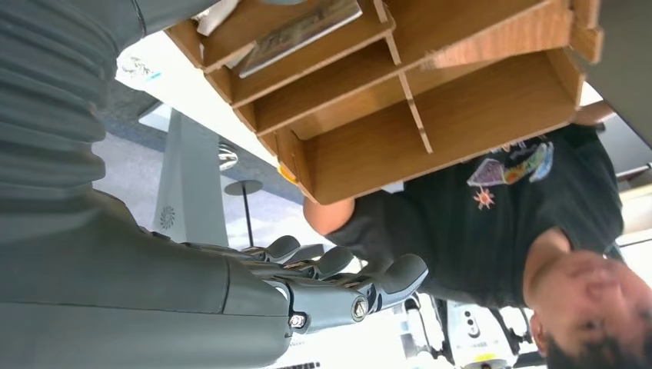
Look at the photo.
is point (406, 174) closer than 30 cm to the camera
yes
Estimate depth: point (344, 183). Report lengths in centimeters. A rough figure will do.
28
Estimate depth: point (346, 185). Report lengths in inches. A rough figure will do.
11
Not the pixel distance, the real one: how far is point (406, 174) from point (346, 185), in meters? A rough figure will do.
0.05
